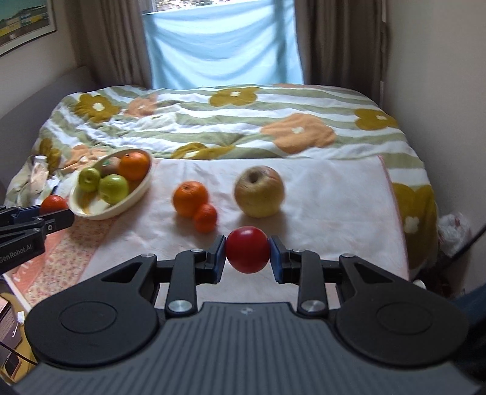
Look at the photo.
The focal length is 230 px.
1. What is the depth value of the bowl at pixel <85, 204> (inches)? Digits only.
14.6
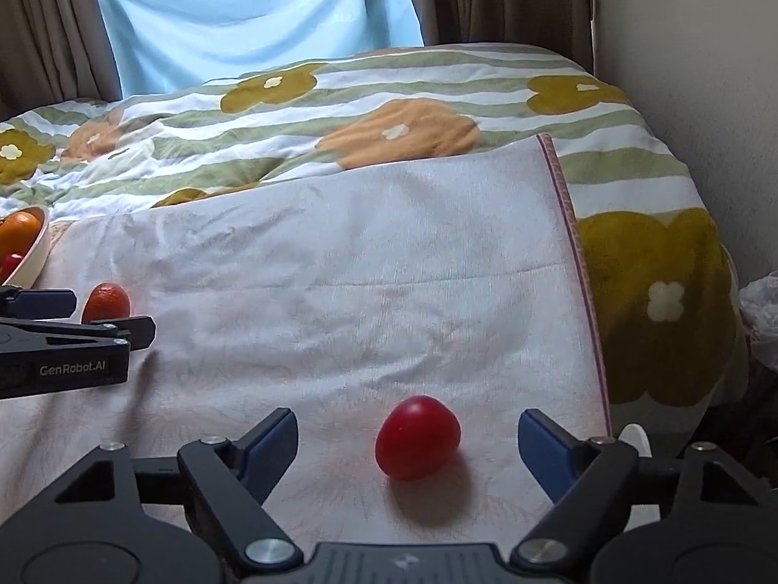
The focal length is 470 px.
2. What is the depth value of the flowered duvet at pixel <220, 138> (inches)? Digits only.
35.3
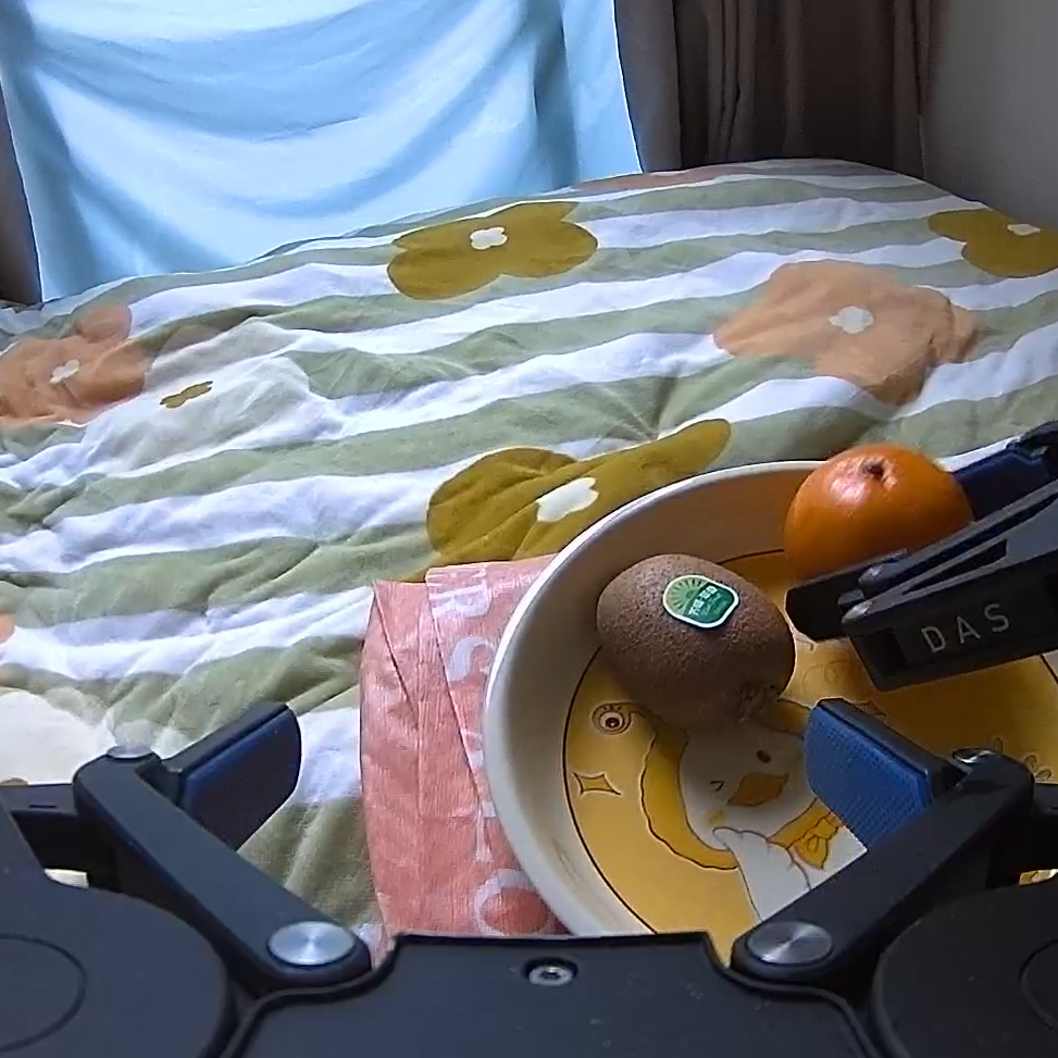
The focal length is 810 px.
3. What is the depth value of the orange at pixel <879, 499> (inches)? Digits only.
8.7
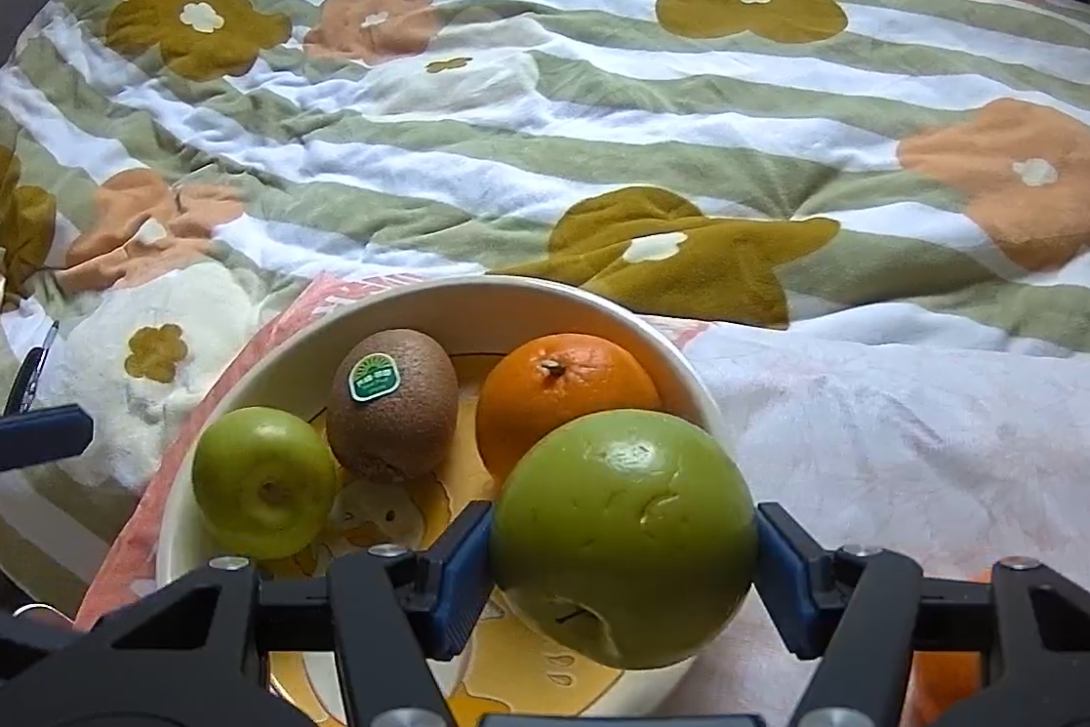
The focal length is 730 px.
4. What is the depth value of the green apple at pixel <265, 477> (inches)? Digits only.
8.4
